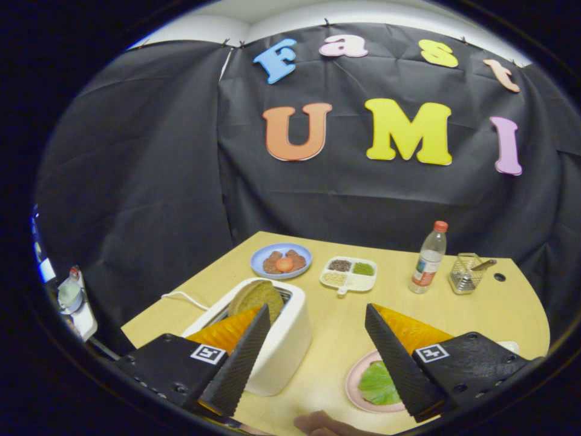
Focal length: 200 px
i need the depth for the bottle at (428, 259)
about 36.6 cm
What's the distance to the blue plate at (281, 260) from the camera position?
about 59.9 cm
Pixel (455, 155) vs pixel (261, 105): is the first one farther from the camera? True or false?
false
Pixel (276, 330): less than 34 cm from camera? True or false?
true
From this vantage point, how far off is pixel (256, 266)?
about 59.3 cm
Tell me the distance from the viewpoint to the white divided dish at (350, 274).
about 51.4 cm
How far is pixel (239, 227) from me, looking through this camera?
about 105.5 cm
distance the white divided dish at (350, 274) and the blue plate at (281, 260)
about 21.7 cm
